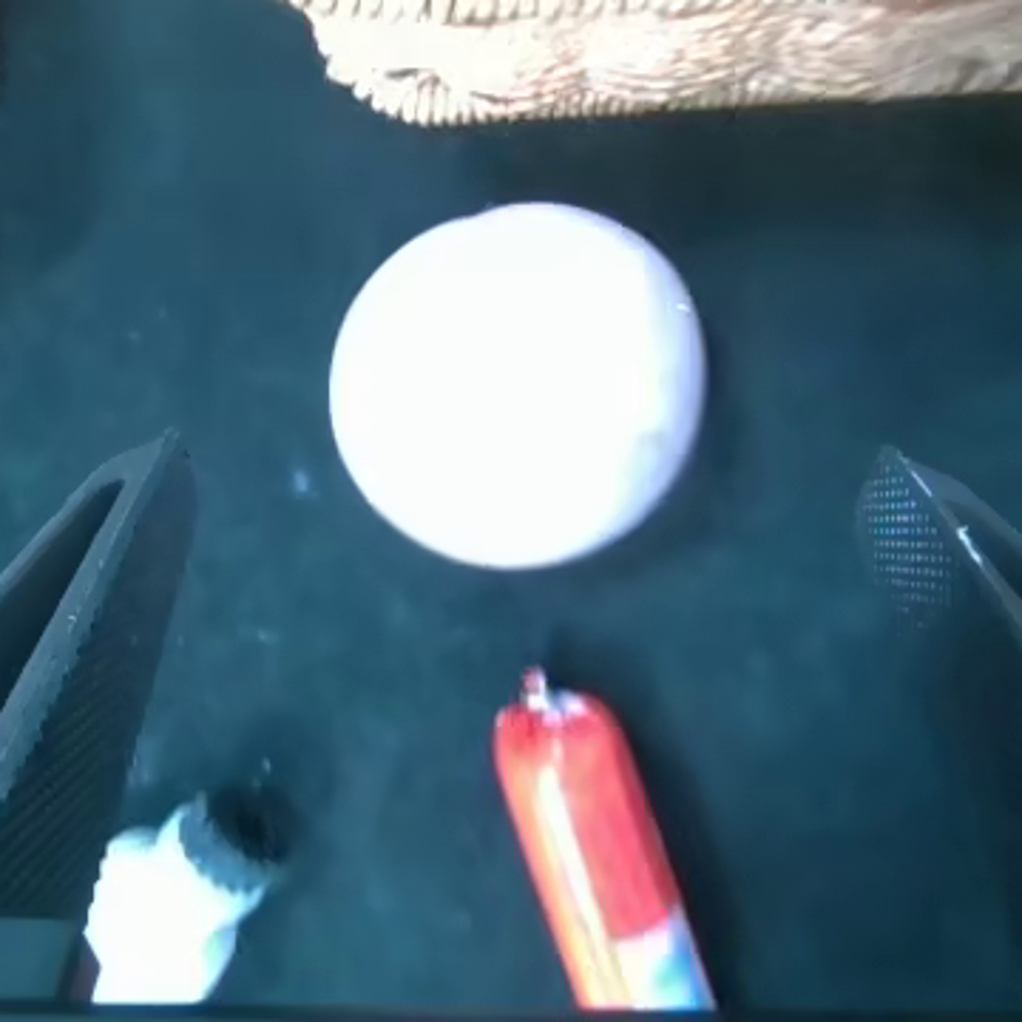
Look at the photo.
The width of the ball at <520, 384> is 6.6 centimetres.
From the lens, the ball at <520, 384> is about 14.7 centimetres away.
